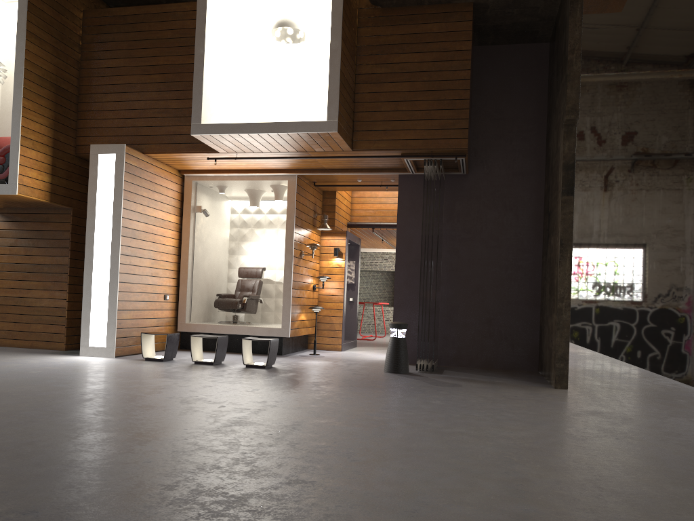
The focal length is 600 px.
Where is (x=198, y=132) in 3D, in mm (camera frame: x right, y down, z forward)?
(-1958, -2086, 7938)

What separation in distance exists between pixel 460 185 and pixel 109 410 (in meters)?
6.57

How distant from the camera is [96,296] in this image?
869 centimetres

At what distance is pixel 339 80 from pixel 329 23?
94.6 inches

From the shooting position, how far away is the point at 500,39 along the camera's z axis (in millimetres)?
9255

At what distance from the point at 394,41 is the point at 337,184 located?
10.0ft

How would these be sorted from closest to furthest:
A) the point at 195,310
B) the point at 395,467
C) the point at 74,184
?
the point at 395,467, the point at 74,184, the point at 195,310

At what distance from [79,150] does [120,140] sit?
2.38 feet

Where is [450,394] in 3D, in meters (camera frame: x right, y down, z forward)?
(1.10, 1.10, 6.37)

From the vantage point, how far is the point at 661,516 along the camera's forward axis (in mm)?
2758

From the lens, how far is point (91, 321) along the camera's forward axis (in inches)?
342

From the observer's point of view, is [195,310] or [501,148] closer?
[501,148]

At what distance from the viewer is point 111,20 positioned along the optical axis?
30.6 feet

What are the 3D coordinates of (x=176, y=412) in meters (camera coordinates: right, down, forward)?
(-1.35, 0.97, 4.77)

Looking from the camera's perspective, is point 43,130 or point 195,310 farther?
point 195,310

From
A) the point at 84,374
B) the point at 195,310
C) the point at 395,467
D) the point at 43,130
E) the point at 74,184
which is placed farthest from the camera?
the point at 195,310

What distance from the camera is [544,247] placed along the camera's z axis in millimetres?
8921

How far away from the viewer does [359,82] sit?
845 cm

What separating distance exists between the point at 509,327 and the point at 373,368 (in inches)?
90.5

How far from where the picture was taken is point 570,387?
24.2 feet

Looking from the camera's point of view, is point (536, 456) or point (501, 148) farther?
point (501, 148)

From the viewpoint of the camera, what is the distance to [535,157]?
9.27 metres

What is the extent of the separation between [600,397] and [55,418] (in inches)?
212
